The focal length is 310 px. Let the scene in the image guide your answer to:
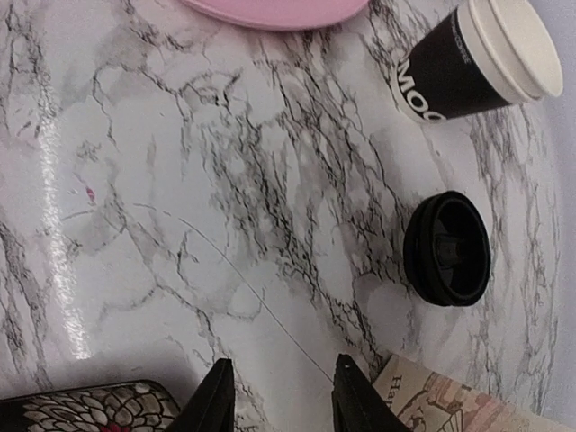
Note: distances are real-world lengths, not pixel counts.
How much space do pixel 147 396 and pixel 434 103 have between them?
0.277m

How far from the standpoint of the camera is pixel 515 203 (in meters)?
0.294

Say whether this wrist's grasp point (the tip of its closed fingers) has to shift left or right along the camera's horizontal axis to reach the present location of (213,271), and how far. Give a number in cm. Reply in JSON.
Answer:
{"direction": "left", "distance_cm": 4.2}

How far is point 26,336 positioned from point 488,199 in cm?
41.5

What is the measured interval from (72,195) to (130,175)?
0.040 m

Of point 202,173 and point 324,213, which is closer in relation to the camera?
point 202,173

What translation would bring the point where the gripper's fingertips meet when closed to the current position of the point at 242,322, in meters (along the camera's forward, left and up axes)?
(0.097, 0.026, -0.018)

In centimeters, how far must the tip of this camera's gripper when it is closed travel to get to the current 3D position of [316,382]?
13.5

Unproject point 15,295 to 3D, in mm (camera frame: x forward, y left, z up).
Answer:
(143, 170, -52)

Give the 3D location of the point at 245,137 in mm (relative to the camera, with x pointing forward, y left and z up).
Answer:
(197, 23, 50)

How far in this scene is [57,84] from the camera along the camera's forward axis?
0.516 ft

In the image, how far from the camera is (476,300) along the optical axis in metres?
0.202

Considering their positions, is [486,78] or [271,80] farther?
[271,80]

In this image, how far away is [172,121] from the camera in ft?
0.599

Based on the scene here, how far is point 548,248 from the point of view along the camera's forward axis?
1.070 feet

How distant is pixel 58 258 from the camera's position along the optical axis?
0.156 metres

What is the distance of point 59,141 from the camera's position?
6.23 inches

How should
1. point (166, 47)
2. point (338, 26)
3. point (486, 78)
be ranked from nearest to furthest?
point (486, 78)
point (166, 47)
point (338, 26)

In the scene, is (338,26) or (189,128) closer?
(189,128)

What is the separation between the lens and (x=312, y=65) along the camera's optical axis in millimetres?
216

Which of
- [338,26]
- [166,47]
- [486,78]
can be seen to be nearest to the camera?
[486,78]

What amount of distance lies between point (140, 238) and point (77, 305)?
0.060 m

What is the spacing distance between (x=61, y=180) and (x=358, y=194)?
0.203 metres

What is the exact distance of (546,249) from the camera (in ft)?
1.063

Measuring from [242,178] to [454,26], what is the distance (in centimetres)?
17.3

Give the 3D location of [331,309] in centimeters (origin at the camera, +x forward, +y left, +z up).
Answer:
(21.1, -3.6, -6.7)

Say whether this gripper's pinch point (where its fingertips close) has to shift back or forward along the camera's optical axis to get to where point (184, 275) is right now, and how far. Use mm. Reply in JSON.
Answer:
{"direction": "forward", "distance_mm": 87}
